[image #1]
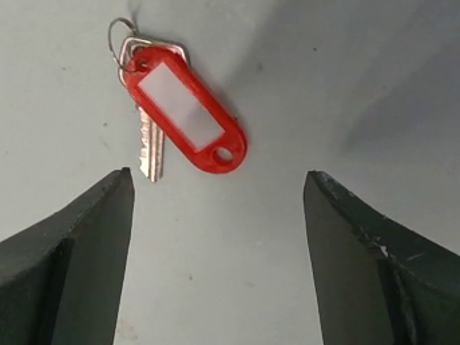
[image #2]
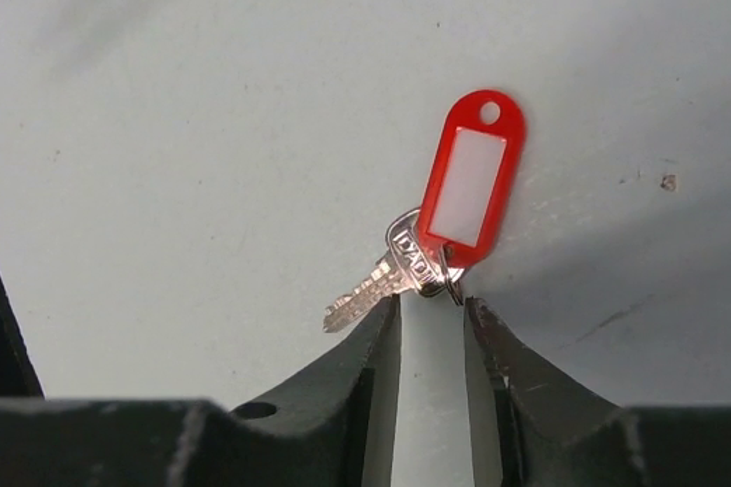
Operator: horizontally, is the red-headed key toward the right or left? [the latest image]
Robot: right
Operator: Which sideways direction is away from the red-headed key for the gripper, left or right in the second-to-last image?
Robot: right
